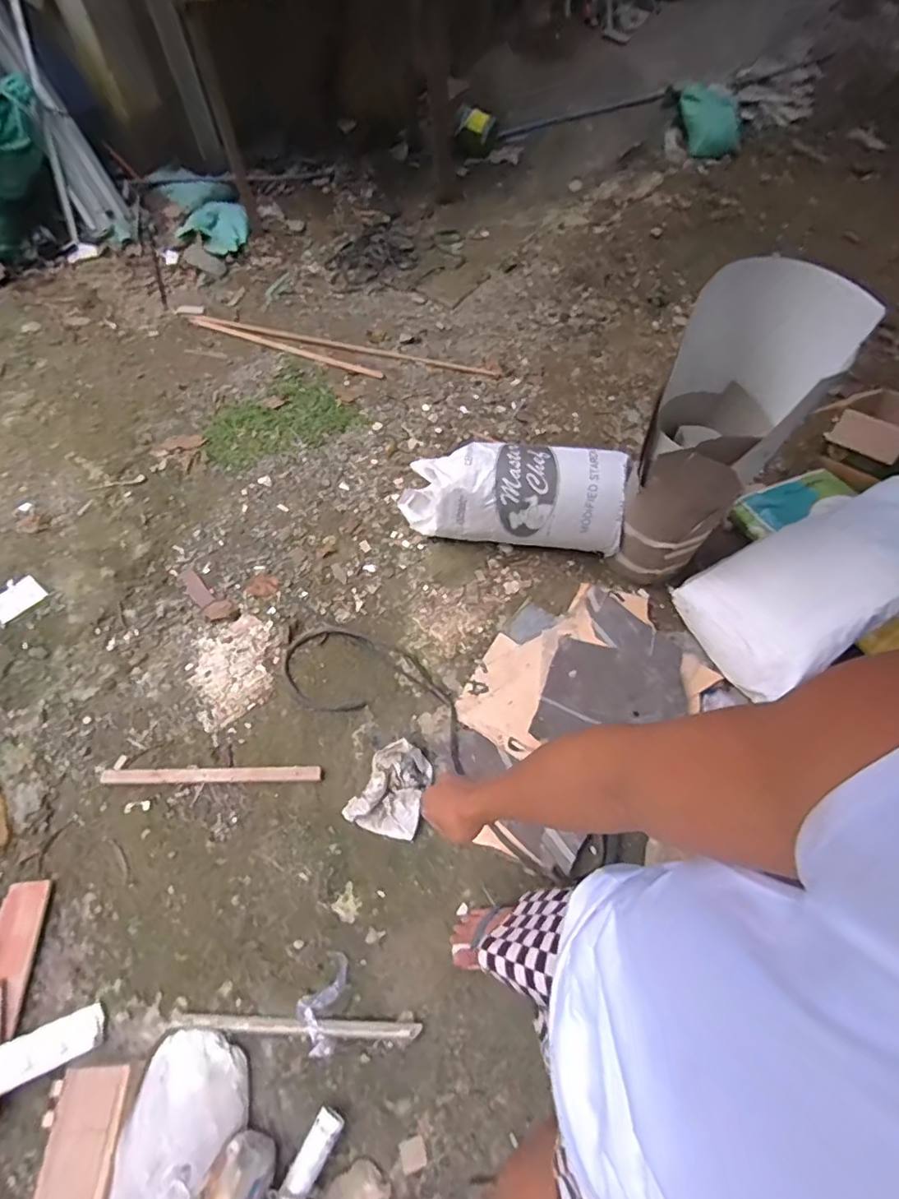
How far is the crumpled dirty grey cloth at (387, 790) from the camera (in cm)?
143.8
